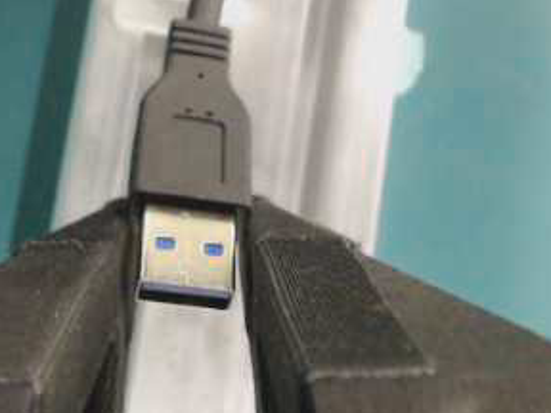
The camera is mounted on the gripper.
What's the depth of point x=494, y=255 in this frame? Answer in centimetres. roughly 26 cm
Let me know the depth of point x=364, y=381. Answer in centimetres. roughly 9 cm
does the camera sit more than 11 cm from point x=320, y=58 yes
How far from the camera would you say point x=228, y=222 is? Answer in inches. roughly 6 in
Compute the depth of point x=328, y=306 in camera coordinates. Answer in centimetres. roughly 11 cm
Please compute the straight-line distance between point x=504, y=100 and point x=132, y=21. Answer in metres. roughly 0.09 m
